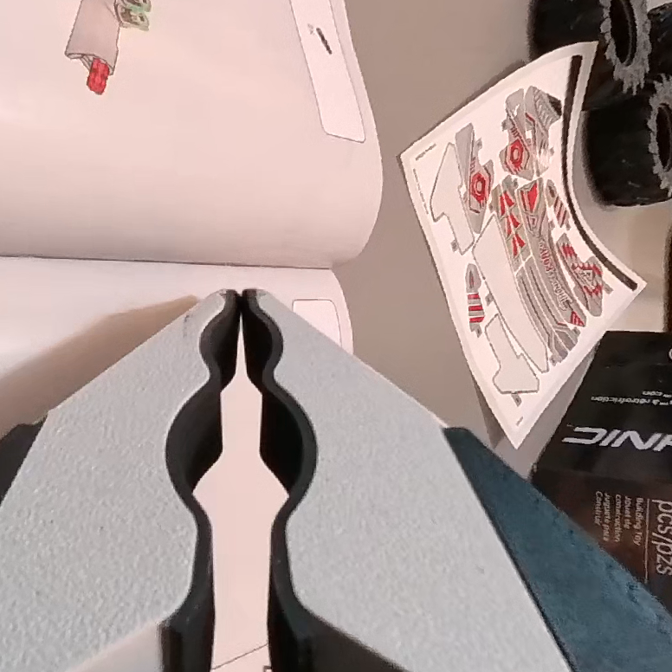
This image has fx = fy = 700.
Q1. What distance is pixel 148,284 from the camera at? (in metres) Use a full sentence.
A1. The camera is separated from pixel 148,284 by 0.148 m.

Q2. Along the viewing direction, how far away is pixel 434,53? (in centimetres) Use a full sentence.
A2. From the viewpoint of this photo, pixel 434,53 is 24.0 cm away.

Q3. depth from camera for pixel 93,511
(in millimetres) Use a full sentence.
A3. The camera sees pixel 93,511 at a depth of 78 mm.

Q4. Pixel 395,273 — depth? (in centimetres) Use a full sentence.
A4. Along the camera's viewing axis, pixel 395,273 is 22.4 cm out.

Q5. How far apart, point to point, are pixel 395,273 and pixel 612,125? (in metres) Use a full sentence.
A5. Pixel 395,273 and pixel 612,125 sit about 0.159 m from each other.

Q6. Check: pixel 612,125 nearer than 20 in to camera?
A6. yes

